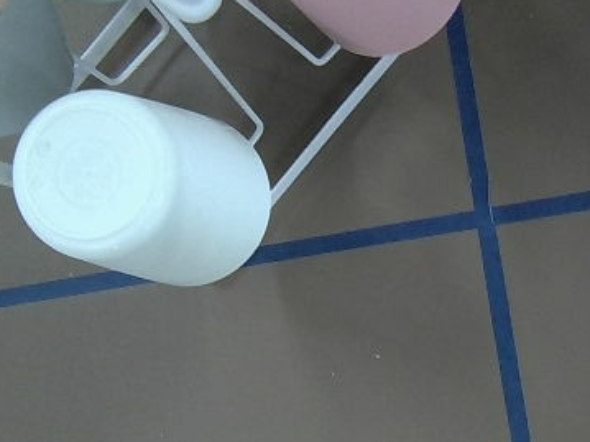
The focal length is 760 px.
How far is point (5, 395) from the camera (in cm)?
43.0
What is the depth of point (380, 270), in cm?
40.6
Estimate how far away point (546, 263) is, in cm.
39.6
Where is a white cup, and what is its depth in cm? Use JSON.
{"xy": [143, 188], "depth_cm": 25.0}
